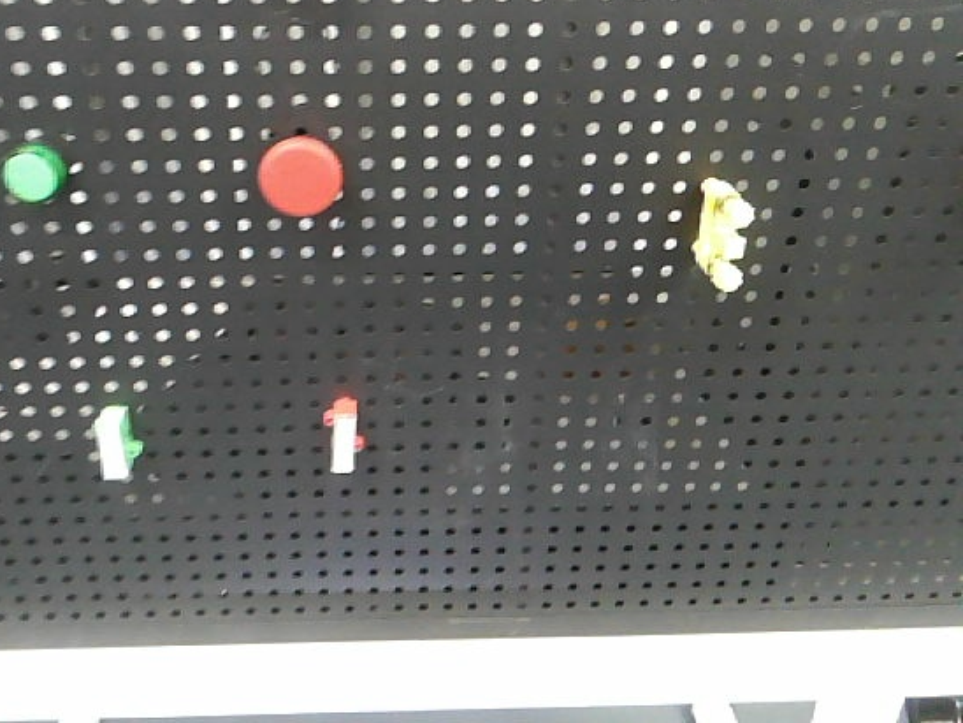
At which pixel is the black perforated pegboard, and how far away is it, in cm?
(222, 261), 44.6 cm
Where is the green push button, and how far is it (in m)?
(37, 173), 0.411 m
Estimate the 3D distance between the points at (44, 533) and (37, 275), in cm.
17.5
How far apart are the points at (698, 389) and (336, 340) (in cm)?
20.8
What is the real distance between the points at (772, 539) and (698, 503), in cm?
5.9
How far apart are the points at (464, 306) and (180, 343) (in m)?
0.154
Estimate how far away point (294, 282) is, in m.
0.454
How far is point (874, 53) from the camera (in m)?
0.413
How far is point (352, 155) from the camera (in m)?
0.424
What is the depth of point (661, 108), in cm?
42.1
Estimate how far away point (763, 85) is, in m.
0.418
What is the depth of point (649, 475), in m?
0.518
